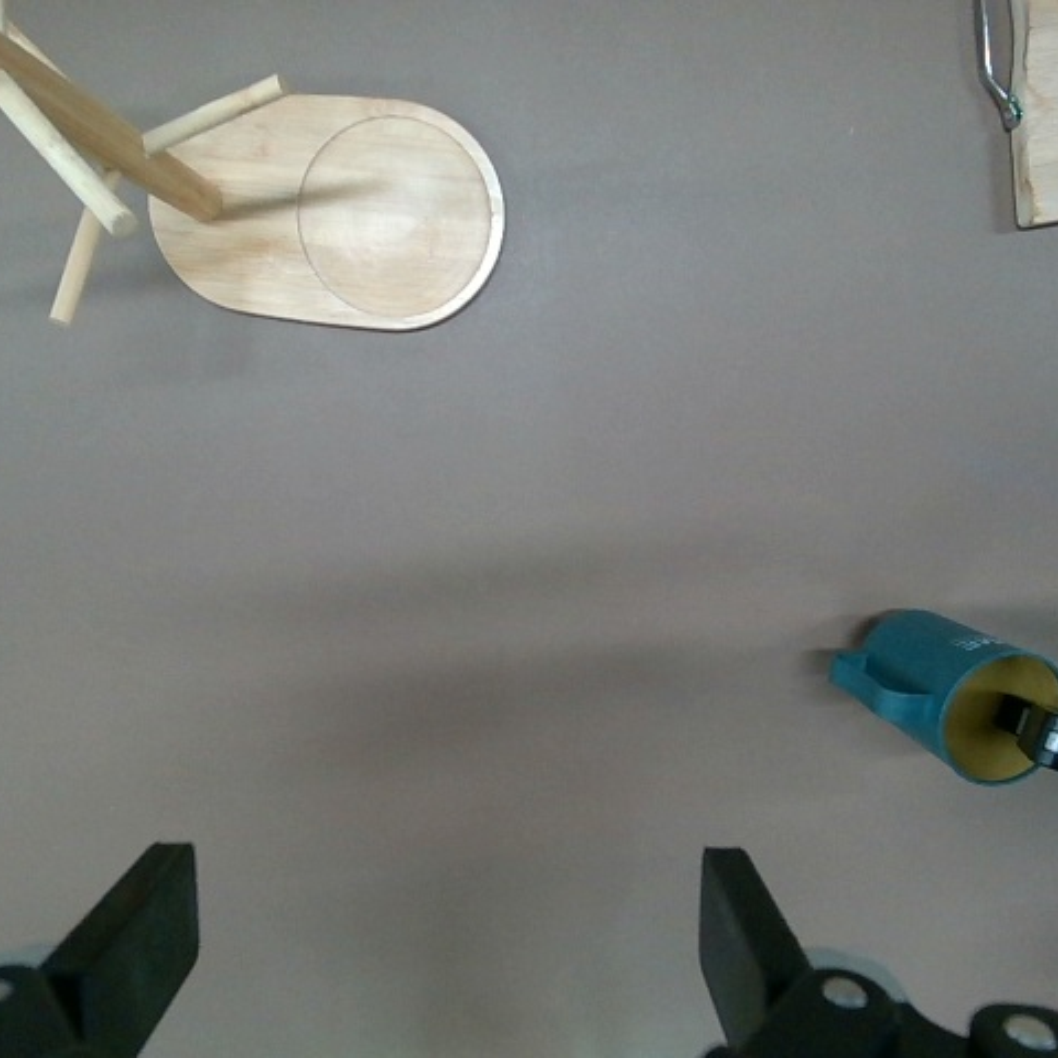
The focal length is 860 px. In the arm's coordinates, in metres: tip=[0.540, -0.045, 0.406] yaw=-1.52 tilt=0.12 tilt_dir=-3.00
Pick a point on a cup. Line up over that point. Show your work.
Cup: at (942, 693)
Spot straight below the gripper: (482, 502)
Gap right in the picture ≈ 0.250 m
Gap up in the picture ≈ -0.088 m
Picture right, in the arm's axes = (cos(yaw), sin(yaw)) = (cos(-1.52), sin(-1.52)) = (0.051, -0.999)
Picture up, in the arm's axes = (-sin(yaw), cos(yaw)) = (0.999, 0.051)
Move = gap right × picture right + gap up × picture up = 0.250 × (0.051, -0.999) + (-0.088) × (0.999, 0.051) = (-0.075, -0.254) m
Goal = tip + move = (0.540, -0.045) + (-0.075, -0.254) = (0.465, -0.299) m
Length of the move = √((-0.075)² + (-0.254)²) = 0.265 m
Already lined up (within 0.02 m)? 0.265 ≥ 0.02, so no
